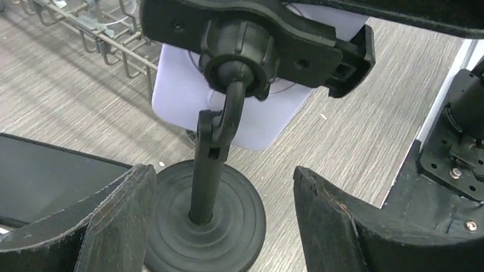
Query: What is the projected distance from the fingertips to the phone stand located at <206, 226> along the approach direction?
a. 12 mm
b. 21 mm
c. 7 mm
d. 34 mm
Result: d
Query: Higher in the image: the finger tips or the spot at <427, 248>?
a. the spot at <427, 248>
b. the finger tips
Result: b
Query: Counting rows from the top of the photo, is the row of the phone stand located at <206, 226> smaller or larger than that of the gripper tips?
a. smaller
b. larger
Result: b
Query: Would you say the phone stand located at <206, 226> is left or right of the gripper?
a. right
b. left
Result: b
